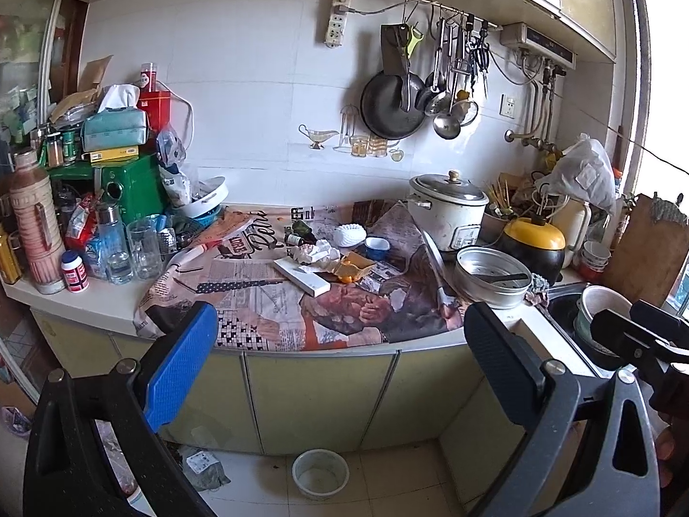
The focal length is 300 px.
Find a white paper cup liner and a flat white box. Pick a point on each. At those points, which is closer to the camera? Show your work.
White paper cup liner: at (347, 235), depth ≈ 78.6 cm
Flat white box: at (301, 277), depth ≈ 65.9 cm
Compare the depths: 65.9 < 78.6
Closer to the camera: flat white box
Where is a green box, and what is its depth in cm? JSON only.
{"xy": [130, 187], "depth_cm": 60.2}
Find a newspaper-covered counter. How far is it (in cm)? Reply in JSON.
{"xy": [262, 309], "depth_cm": 56.3}
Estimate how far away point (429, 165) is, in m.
1.015
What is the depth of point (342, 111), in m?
0.898
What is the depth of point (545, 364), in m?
0.066
